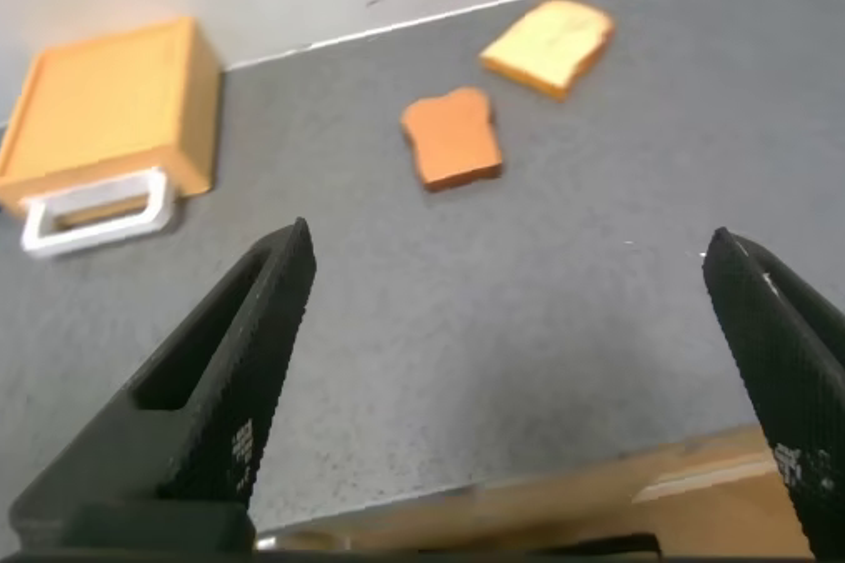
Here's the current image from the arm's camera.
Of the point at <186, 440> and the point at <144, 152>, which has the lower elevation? The point at <144, 152>
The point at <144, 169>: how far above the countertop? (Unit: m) 0.058 meters
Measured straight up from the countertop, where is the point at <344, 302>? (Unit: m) 0.000 meters
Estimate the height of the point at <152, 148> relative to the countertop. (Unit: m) 0.078 meters
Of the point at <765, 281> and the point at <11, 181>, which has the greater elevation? The point at <765, 281>
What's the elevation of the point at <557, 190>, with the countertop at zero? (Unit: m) 0.000 meters
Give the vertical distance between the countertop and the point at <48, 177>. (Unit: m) 0.076 meters
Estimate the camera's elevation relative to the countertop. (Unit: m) 0.429 meters
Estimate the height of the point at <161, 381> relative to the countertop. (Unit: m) 0.357 meters
